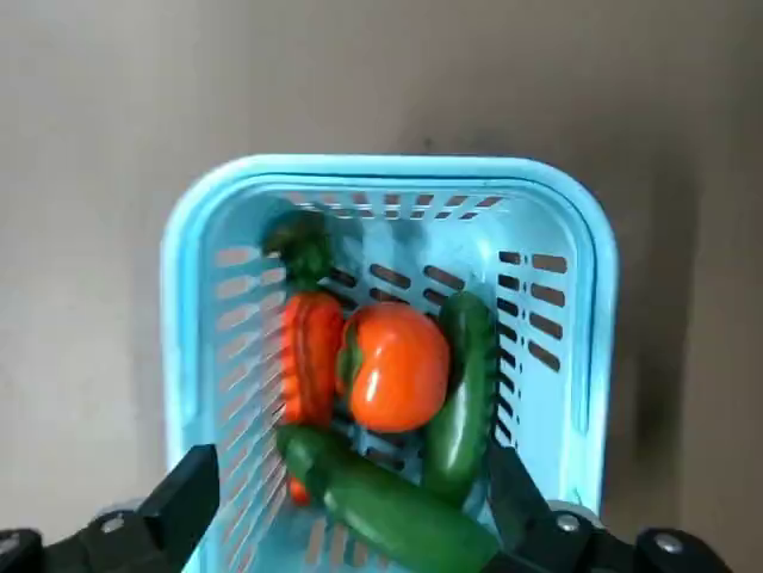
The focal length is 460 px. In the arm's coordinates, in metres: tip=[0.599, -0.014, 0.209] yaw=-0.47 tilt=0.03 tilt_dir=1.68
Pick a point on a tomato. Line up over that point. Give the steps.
Tomato: at (394, 358)
Spot straight below the gripper: (373, 359)
Error right in the image ≈ 0.013 m
Error up in the image ≈ 0.000 m
Image right, in the arm's axes = (cos(yaw), sin(yaw)) = (cos(-0.47), sin(-0.47)) = (0.892, -0.453)
Image up, in the arm's axes = (-sin(yaw), cos(yaw)) = (0.453, 0.892)
Move = error right × image right + error up × image up = 0.013 × (0.892, -0.453) + 0.000 × (0.453, 0.892) = (0.012, -0.006) m
Goal = tip + move = (0.599, -0.014) + (0.012, -0.006) = (0.611, -0.020) m
Distance to move = √(0.012² + (-0.006)²) = 0.013 m
Lined up before the move (within 0.02 m)? 0.013 < 0.02, so yes
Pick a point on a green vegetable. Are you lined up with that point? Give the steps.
Green vegetable: at (407, 524)
Spot straight below the gripper: (373, 359)
Error right in the image ≈ 0.020 m
Error up in the image ≈ -0.104 m
Image right, in the arm's axes = (cos(yaw), sin(yaw)) = (cos(-0.47), sin(-0.47)) = (0.892, -0.453)
Image up, in the arm's axes = (-sin(yaw), cos(yaw)) = (0.453, 0.892)
Move = error right × image right + error up × image up = 0.020 × (0.892, -0.453) + (-0.104) × (0.453, 0.892) = (-0.029, -0.102) m
Goal = tip + move = (0.599, -0.014) + (-0.029, -0.102) = (0.570, -0.116) m
Distance to move = √((-0.029)² + (-0.102)²) = 0.106 m
Lined up (within 0.02 m)? 0.106 ≥ 0.02, so no
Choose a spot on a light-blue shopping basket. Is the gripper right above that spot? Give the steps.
Light-blue shopping basket: at (509, 232)
Spot straight below the gripper: (373, 359)
Error right in the image ≈ 0.085 m
Error up in the image ≈ 0.077 m
Image right, in the arm's axes = (cos(yaw), sin(yaw)) = (cos(-0.47), sin(-0.47)) = (0.892, -0.453)
Image up, in the arm's axes = (-sin(yaw), cos(yaw)) = (0.453, 0.892)
Move = error right × image right + error up × image up = 0.085 × (0.892, -0.453) + 0.077 × (0.453, 0.892) = (0.111, 0.030) m
Goal = tip + move = (0.599, -0.014) + (0.111, 0.030) = (0.710, 0.016) m
Distance to move = √(0.111² + 0.030²) = 0.115 m
Lined up (within 0.02 m)? 0.115 ≥ 0.02, so no
